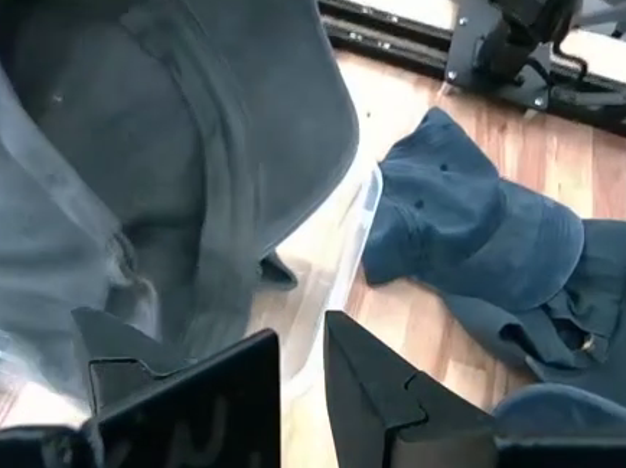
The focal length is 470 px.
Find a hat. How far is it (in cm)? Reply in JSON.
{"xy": [470, 235], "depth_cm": 43.2}
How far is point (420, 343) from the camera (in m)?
0.433
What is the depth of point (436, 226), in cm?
43.9
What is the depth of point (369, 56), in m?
0.607
